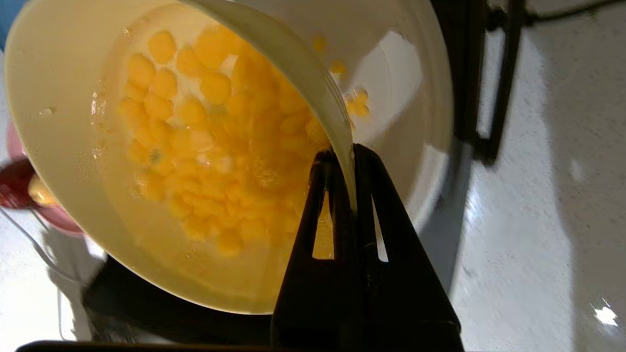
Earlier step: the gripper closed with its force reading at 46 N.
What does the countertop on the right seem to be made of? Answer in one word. Stone
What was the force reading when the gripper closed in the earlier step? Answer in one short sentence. The force reading was 46 N.
please estimate depth for the pale yellow bowl seen at column 67, row 106
Report lengths in meters. Return JSON. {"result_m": 0.169}
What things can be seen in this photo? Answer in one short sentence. A black gripper, a pale yellow bowl of yellow kernels in liquid, a white round container with a few kernels, some black equipment, a reddish object and a speckled pale countertop are in view.
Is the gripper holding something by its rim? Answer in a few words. Yes, it is.
